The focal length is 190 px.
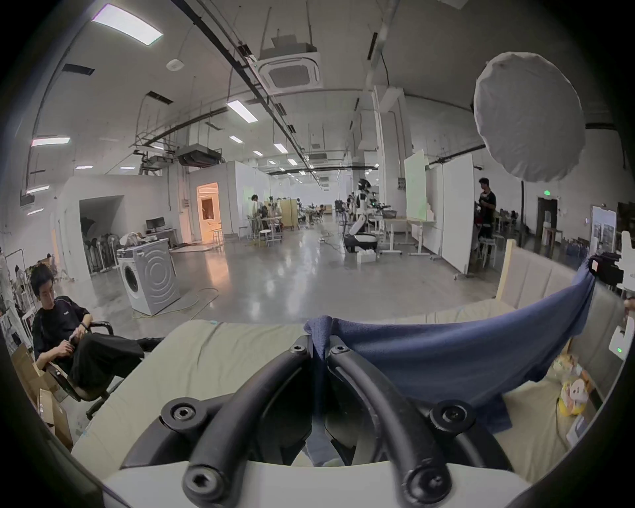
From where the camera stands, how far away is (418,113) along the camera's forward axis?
4646 millimetres

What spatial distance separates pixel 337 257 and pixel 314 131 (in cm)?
557.7

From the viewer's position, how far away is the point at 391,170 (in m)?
5.10

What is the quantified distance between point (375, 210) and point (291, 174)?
4.36m

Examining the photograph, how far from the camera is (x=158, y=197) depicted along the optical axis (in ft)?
16.85

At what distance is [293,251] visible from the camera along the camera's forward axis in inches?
174.34

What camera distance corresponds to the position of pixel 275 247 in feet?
16.16

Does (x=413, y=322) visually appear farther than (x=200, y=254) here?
No

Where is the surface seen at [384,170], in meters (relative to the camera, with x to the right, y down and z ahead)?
(2.027, -2.593, 5.171)

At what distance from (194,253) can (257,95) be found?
4586 millimetres

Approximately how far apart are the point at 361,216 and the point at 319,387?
3.90 m

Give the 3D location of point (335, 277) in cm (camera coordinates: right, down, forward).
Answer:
(26.2, 33.2, 277.0)

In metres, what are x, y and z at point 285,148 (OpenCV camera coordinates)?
(-1.243, -4.119, 6.477)

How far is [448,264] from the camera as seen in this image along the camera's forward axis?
2.84 metres

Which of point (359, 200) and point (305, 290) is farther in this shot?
point (359, 200)

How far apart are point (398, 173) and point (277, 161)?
4.57 meters

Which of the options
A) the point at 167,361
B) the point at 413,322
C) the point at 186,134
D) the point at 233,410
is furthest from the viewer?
the point at 186,134

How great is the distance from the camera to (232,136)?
5713mm

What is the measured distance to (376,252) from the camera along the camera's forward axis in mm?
3774

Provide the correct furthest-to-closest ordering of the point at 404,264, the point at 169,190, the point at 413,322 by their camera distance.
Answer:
the point at 169,190 > the point at 404,264 > the point at 413,322

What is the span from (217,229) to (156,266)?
4.94m

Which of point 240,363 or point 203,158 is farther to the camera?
point 203,158

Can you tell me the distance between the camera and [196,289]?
8.017 feet
